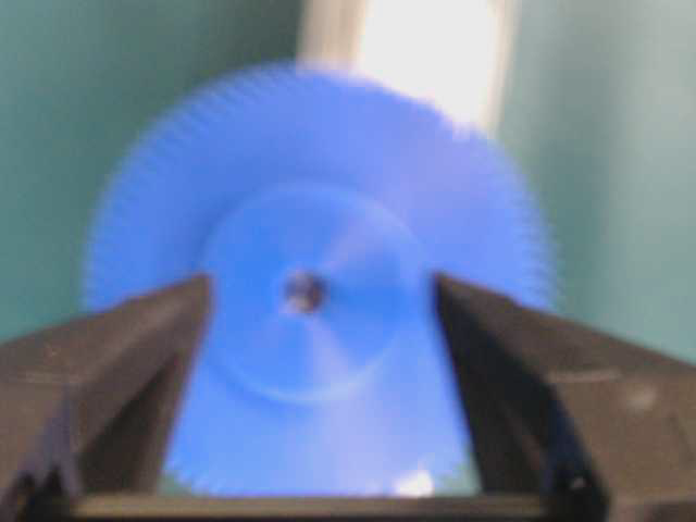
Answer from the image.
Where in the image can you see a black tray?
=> I don't see any black tray in this image.
